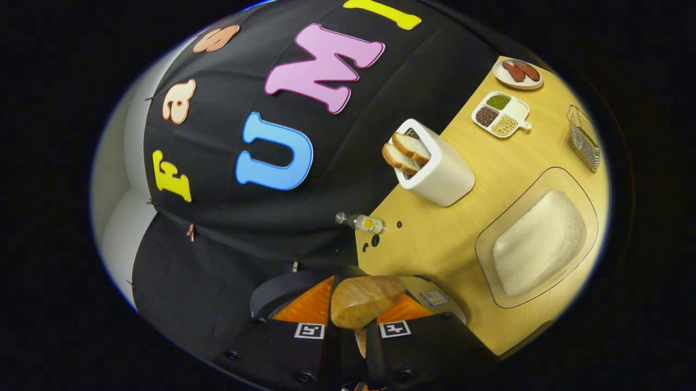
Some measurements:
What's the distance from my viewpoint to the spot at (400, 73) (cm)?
41.5 cm
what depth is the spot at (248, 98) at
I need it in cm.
41.9 cm
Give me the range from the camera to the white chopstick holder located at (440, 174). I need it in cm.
30.3 cm
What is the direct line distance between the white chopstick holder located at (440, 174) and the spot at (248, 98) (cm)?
62.7 cm
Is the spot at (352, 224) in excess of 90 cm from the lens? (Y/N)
N
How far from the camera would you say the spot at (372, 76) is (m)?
0.426 m
